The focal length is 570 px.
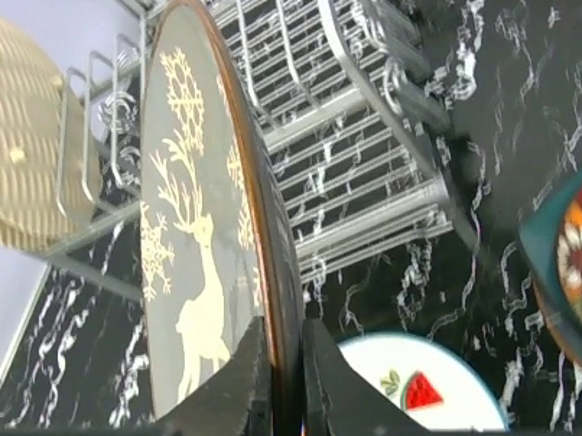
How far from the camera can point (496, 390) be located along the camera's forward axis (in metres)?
0.423

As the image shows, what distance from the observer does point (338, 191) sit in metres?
0.580

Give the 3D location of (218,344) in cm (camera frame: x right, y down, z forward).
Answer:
(-2.9, 5.1, 22.6)

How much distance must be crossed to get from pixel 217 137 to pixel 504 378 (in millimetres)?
324

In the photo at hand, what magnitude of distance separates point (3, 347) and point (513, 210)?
0.694 m

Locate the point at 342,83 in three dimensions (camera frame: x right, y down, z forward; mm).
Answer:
(57, -148, 633)

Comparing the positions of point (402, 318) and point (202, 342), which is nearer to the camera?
point (202, 342)

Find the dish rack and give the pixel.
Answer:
(325, 91)

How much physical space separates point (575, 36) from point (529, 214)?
0.571 feet

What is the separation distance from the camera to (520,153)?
492mm

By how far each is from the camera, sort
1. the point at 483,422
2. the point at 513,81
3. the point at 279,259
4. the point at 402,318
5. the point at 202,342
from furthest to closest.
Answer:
the point at 513,81, the point at 402,318, the point at 483,422, the point at 202,342, the point at 279,259

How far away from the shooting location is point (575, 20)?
1.695 ft

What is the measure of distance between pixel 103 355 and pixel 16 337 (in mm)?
189

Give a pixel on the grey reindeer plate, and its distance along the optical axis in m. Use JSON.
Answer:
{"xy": [195, 236], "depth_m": 0.242}

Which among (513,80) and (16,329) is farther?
(16,329)

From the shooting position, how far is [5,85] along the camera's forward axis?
0.408m

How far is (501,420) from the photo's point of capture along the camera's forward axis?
372 millimetres

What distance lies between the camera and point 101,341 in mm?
678

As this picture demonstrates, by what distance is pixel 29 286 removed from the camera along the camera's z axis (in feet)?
2.653
